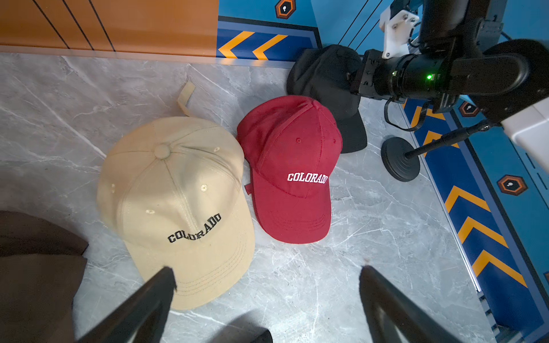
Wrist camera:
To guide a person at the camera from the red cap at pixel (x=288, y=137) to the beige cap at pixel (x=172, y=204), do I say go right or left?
left
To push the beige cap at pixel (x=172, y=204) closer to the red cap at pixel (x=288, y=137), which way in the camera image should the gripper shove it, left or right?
right
